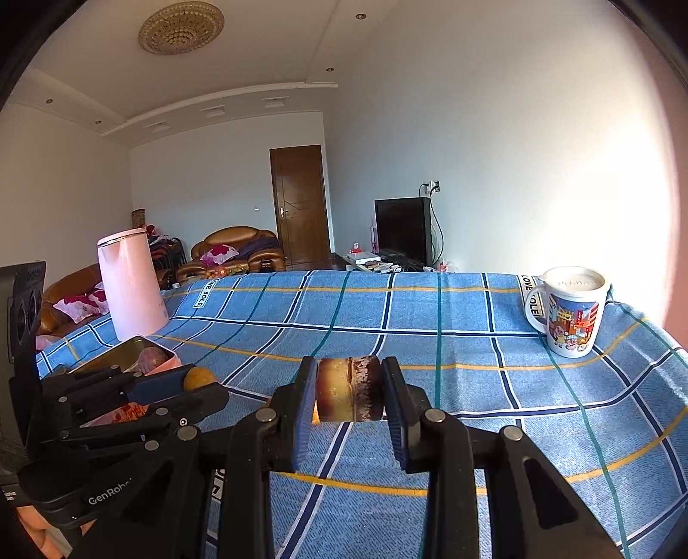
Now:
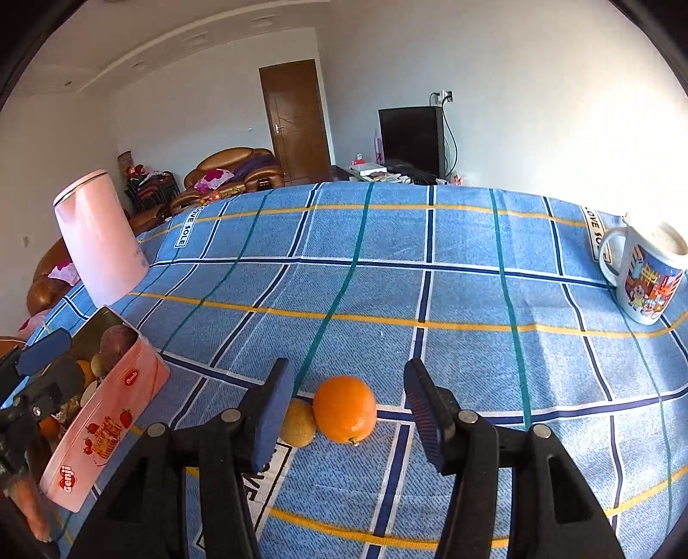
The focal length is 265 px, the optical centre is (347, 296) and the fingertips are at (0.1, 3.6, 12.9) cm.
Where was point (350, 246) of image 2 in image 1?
[329, 317]
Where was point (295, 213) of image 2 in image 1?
[291, 292]
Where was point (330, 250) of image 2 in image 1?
[314, 319]
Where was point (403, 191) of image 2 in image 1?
[371, 277]
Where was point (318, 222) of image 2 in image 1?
[308, 299]
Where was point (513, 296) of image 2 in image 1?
[444, 348]
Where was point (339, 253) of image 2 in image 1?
[320, 322]
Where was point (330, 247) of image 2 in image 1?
[314, 317]
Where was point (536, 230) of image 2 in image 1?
[472, 300]
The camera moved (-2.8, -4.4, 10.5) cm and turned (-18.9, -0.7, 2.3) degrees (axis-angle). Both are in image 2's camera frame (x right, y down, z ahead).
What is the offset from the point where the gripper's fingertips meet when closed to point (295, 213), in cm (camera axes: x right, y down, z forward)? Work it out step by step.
Match in image 1: (291, 292)
Lens distortion: too large to triangulate
Depth by eye ≈ 33.3 cm
Right of the camera ≈ -6.9 cm
Down from the camera ≈ -11.0 cm
Offset = (right, down, depth) − fingertips = (-6.9, -11.0, 33.3) − (0.1, 3.6, 12.9) = (-7.0, -14.6, 20.4) cm
Between the fingers? no
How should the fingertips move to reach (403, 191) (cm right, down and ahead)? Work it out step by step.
Match in image 1: (371, 277)
Lens distortion: too large to triangulate
Depth by eye ≈ 30.2 cm
Right of the camera ≈ 7.0 cm
Down from the camera ≈ -12.9 cm
Offset = (right, down, depth) − fingertips = (7.0, -12.9, 30.2) − (0.1, 3.6, 12.9) = (6.9, -16.5, 17.3) cm
Between the fingers? no
